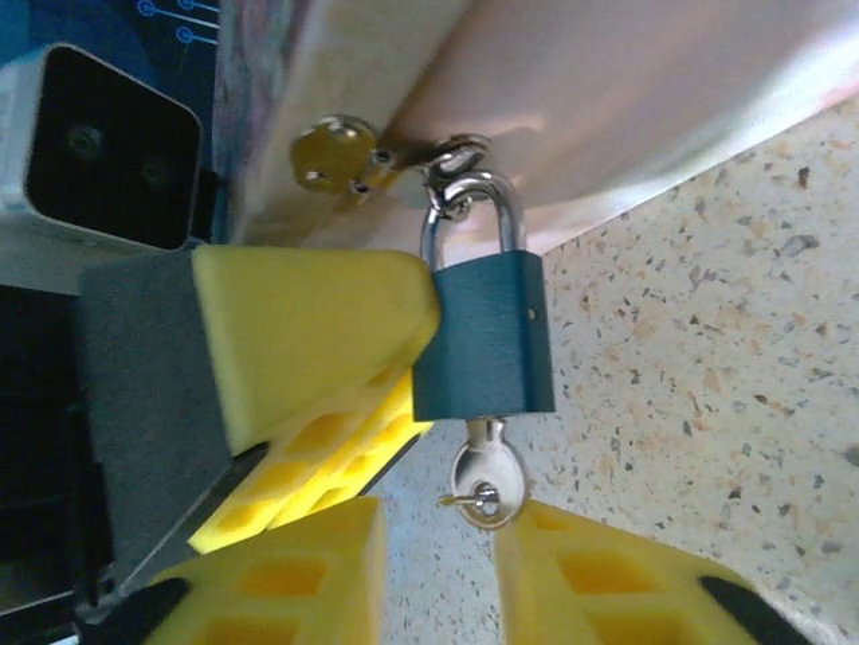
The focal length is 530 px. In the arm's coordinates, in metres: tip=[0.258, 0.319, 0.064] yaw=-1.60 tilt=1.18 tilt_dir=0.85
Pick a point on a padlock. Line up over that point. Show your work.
Padlock: at (483, 337)
Where the gripper would land: (439, 523)
Error right in the picture ≈ 0.022 m
Error up in the picture ≈ 0.030 m
Picture right, in the arm's axes = (cos(yaw), sin(yaw)) = (cos(-1.60), sin(-1.60)) = (-0.029, -1.000)
Picture up, in the arm's axes = (-sin(yaw), cos(yaw)) = (1.000, -0.029)
Move = error right × picture right + error up × picture up = 0.022 × (-0.029, -1.000) + 0.030 × (1.000, -0.029) = (0.029, -0.023) m
Target = tip + move = (0.258, 0.319) + (0.029, -0.023) = (0.287, 0.296) m
Distance to move = √(0.029² + (-0.023)²) = 0.037 m
Lined up already (within 0.02 m)? 0.037 ≥ 0.02, so no
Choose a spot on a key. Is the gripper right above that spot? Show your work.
Key: at (479, 488)
Where the gripper would land: (439, 523)
Error right in the picture ≈ 0.013 m
Error up in the picture ≈ 0.007 m
Picture right, in the arm's axes = (cos(yaw), sin(yaw)) = (cos(-1.60), sin(-1.60)) = (-0.029, -1.000)
Picture up, in the arm's axes = (-sin(yaw), cos(yaw)) = (1.000, -0.029)
Move = error right × picture right + error up × picture up = 0.013 × (-0.029, -1.000) + 0.007 × (1.000, -0.029) = (0.007, -0.013) m
Target = tip + move = (0.258, 0.319) + (0.007, -0.013) = (0.265, 0.306) m
Distance to move = √(0.007² + (-0.013)²) = 0.015 m
Lined up (within 0.02 m)? 0.015 < 0.02, so yes
